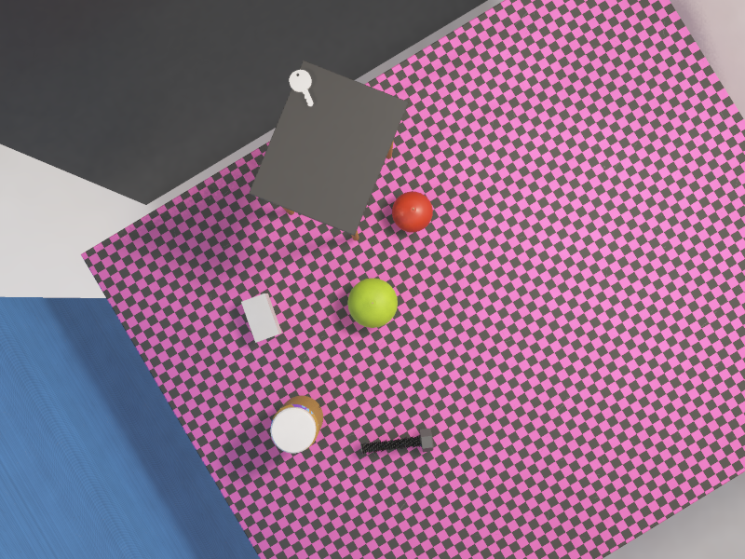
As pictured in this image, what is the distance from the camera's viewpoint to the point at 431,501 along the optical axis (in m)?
1.118

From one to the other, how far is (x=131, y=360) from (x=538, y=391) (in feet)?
2.901

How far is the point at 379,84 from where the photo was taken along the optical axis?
1.139 m

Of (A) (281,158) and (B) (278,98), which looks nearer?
(A) (281,158)

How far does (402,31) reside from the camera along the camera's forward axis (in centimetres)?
167.7

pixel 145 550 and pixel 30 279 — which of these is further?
pixel 30 279

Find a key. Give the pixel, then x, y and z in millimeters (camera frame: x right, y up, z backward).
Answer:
(302, 84), at (-87, 241, -865)

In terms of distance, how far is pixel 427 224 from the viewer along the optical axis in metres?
1.098

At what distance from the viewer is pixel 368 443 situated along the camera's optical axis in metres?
1.101

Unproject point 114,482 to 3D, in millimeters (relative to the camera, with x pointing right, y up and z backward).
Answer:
(-423, -332, -1148)

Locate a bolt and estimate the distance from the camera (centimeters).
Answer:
(401, 443), 109.9 centimeters

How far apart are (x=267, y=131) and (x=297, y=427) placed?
101.7 centimetres

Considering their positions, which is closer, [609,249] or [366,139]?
[366,139]

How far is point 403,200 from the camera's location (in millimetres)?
1079

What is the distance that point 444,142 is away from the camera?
3.726 feet

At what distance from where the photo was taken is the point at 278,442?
100.2 centimetres

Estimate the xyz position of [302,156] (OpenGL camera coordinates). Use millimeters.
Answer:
(-87, 152, -865)

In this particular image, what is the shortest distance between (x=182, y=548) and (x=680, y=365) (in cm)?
90.4

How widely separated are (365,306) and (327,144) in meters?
0.287
